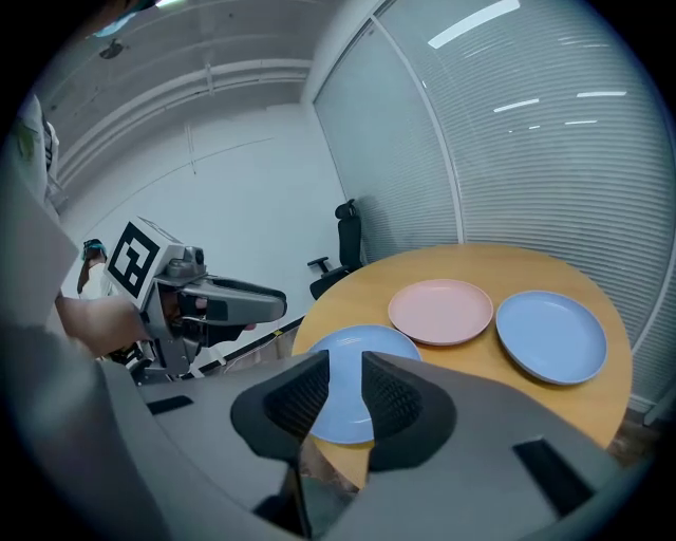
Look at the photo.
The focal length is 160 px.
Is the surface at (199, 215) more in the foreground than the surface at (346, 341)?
Nope
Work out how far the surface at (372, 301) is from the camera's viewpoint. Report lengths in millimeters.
537
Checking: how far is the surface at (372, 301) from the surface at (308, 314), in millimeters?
242
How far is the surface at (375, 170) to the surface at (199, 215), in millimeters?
1760
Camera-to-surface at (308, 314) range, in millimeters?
592
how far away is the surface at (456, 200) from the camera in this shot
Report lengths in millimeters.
719
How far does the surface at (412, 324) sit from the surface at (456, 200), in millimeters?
788
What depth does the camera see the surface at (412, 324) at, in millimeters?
367
